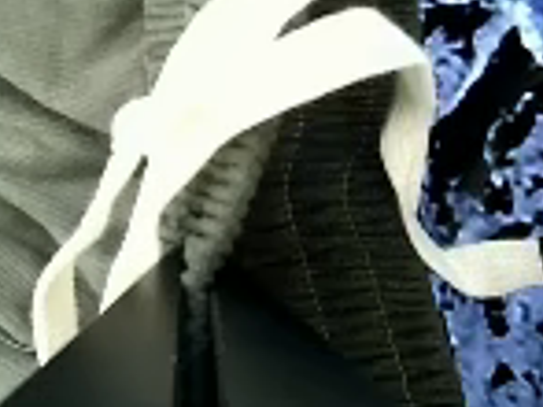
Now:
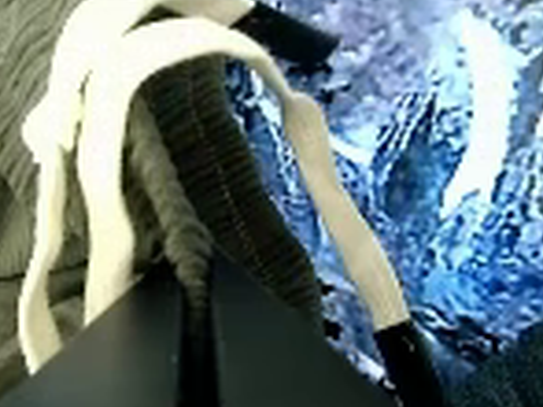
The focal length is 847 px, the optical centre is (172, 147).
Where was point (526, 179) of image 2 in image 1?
out of view
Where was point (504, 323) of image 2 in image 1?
out of view
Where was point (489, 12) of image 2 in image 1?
out of view
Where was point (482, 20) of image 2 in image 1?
out of view
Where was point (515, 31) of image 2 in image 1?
out of view
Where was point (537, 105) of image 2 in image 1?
out of view
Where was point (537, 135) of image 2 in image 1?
out of view
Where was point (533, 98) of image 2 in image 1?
out of view
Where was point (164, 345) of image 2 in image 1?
on the gripper
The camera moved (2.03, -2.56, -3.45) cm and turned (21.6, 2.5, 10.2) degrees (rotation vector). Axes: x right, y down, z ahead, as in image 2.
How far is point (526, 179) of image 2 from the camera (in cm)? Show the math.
Match in image 1: out of view, so can't triangulate
Estimated depth ≈ 23.1 cm
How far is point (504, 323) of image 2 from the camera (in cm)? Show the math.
Match in image 1: out of view, so can't triangulate
Estimated depth ≈ 23.1 cm
